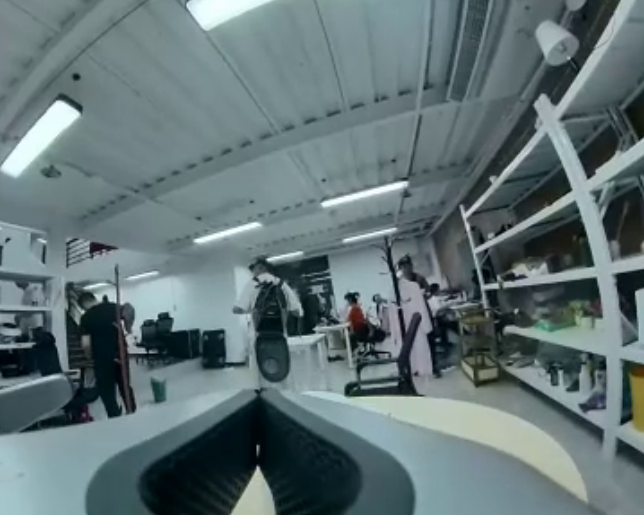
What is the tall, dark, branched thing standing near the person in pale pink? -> Rack
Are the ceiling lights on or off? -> They are on
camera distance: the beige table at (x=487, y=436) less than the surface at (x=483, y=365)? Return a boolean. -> true
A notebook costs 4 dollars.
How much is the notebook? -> The notebook costs 4 dollars.
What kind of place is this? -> An indoor office or workshop
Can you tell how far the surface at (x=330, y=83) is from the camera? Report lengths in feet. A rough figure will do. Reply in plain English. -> Roughly 7 feet from the viewpoint.
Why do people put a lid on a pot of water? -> To make it boil faster
